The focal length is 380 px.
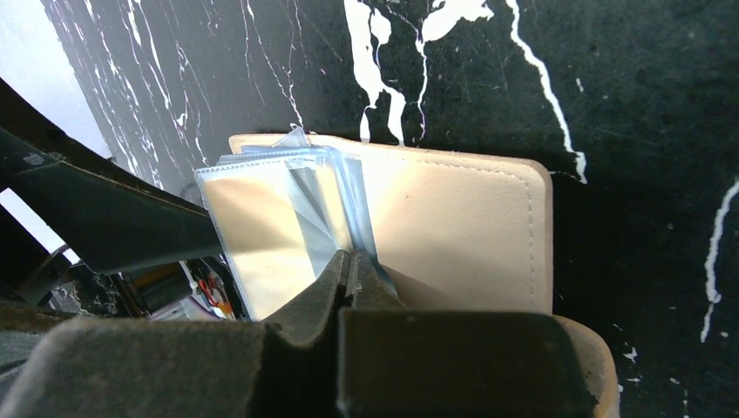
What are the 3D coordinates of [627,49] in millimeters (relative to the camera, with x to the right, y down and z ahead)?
(44, -28, 64)

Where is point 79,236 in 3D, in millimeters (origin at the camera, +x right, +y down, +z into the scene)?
(-125, 10, 161)

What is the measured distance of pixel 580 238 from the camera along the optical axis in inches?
3.34

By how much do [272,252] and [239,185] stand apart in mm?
31

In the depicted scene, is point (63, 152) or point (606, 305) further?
point (63, 152)

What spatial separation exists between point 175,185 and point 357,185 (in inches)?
11.01

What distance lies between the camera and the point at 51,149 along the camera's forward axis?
14.2 centimetres

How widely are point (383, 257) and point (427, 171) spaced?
0.131 feet

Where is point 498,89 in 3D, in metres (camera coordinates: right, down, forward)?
(0.029, -0.028, 0.084)

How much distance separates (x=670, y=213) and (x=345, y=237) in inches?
3.84

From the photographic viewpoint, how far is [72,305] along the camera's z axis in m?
0.324

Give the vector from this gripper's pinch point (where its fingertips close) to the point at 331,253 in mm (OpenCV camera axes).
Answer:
(-7, -1, 0)

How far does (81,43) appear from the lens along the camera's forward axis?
1.267 ft

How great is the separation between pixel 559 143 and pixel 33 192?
0.186 meters

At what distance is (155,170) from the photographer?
1.236 ft

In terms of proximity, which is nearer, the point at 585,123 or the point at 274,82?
the point at 585,123

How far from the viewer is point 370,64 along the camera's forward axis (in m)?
0.109

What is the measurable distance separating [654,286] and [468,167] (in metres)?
0.046

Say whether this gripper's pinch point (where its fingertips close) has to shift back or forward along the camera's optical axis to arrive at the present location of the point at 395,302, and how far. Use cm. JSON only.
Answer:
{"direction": "back", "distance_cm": 5.9}

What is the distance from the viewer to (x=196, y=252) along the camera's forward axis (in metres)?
0.168

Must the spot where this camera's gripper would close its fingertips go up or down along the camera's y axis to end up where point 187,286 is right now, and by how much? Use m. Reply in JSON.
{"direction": "down", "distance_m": 0.060}

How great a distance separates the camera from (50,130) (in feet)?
0.487

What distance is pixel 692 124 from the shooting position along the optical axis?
62 millimetres

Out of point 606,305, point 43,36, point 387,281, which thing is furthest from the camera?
point 43,36

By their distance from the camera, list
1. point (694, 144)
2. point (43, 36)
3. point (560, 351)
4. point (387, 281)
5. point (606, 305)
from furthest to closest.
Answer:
1. point (43, 36)
2. point (387, 281)
3. point (606, 305)
4. point (694, 144)
5. point (560, 351)

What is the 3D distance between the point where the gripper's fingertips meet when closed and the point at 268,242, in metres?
0.034
